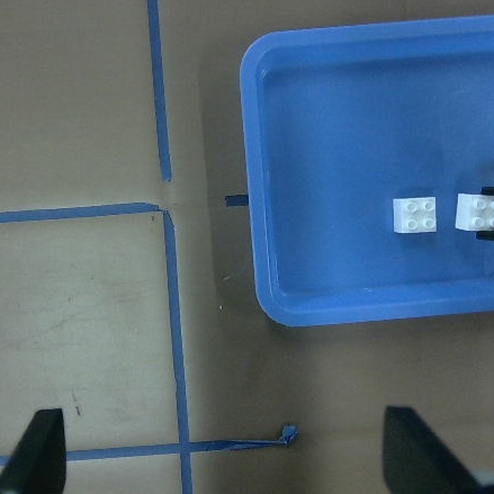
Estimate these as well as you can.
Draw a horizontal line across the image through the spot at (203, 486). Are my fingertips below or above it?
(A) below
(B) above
(B)

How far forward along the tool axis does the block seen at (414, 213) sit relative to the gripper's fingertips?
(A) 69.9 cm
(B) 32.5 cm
(B)

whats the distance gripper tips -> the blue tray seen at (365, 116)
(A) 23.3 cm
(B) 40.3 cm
(B)

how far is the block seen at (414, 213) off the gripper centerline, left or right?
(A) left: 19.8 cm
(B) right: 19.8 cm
(B)

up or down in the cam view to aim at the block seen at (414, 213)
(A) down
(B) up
(B)

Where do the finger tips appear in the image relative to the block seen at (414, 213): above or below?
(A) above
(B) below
(B)

